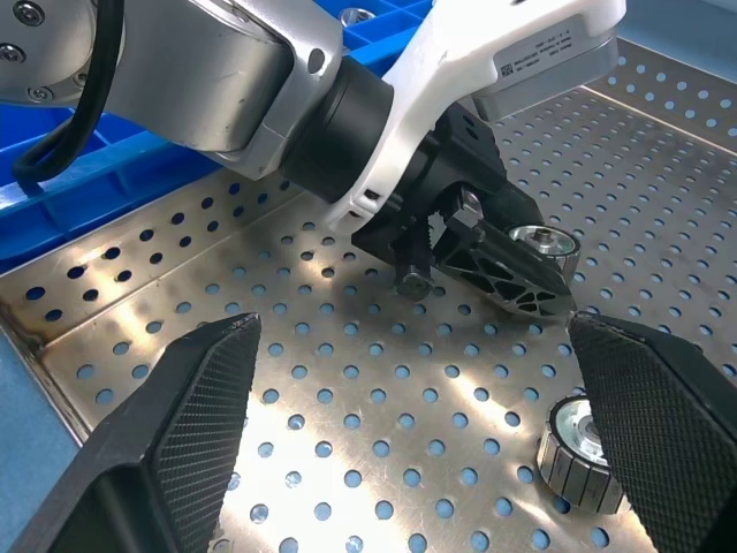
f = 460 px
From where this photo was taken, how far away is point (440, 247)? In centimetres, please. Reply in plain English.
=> Around 18.2 centimeters.
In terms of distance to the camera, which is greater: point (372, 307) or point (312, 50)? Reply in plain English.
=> The farther one is point (372, 307).
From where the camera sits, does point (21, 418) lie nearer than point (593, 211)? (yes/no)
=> Yes
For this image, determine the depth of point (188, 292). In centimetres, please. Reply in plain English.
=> 21.7 centimeters or so.
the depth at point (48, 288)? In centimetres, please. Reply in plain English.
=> Point (48, 288) sits about 18.1 centimeters away.
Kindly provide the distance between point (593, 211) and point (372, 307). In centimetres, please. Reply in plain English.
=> About 15.8 centimeters.
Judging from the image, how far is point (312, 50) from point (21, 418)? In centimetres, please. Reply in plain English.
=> Looks like 17.4 centimeters.
